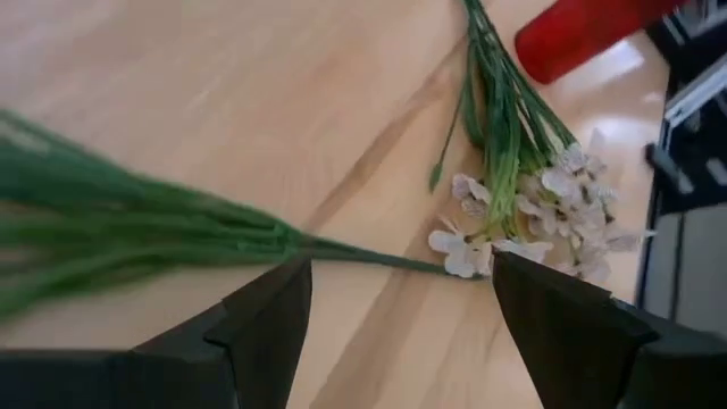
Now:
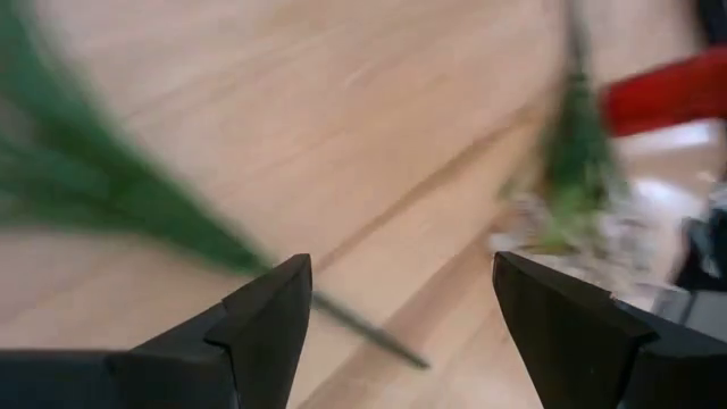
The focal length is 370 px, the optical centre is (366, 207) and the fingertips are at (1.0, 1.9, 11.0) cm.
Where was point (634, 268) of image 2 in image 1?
[602, 220]
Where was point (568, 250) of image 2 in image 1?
[530, 220]
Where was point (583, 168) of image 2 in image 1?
[516, 127]
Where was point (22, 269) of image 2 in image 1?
out of view
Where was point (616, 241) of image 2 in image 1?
[575, 196]
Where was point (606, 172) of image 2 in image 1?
[542, 123]
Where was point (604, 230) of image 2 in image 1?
[557, 188]
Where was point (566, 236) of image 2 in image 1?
[521, 207]
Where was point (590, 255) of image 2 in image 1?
[552, 219]
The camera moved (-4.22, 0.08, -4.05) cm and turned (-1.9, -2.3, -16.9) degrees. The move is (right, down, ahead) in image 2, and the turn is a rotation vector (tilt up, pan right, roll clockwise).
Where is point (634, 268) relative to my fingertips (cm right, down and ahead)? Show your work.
In image 1: (602, 220)
Lens distortion: small
Corrected for the turn = (602, 220) rotated by (1.9, 2.3, 16.9) degrees = (610, 280)
Shift in x = 610 - 634 = -24 px
Pixels from centre = 610 - 366 = 244 px
Depth = (focal length * move right - pixels from centre * move ahead) / shift = (370 * (-4.22) - 244 * (-4.05)) / (-24) = (-1561.4 - (-988.2)) / (-24) = -573.2 / (-24) = 23.9 cm
Right of the camera ~ 17.6 cm
Down from the camera ~ 4.0 cm
From the fingertips = (right, down, depth) - fingertips = (17.6, 4.0, 23.9) - (1.0, 1.9, 11.0) = (16.6, 2.1, 12.9) cm
Between the fingers? no
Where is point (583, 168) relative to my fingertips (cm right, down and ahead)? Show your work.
In image 1: (516, 127)
Lens distortion: small
Corrected for the turn = (516, 127) rotated by (1.9, 2.3, 16.9) degrees = (553, 163)
Shift in x = 553 - 583 = -30 px
Pixels from centre = 553 - 366 = 187 px
Depth = (focal length * move right - pixels from centre * move ahead) / shift = (370 * (-4.22) - 187 * (-4.05)) / (-30) = (-1561.4 - (-757.35)) / (-30) = -804.05 / (-30) = 26.8 cm
Right of the camera ~ 15.9 cm
Down from the camera ~ -2.9 cm
From the fingertips = (right, down, depth) - fingertips = (15.9, -2.9, 26.8) - (1.0, 1.9, 11.0) = (14.9, -4.8, 15.8) cm
Between the fingers? no
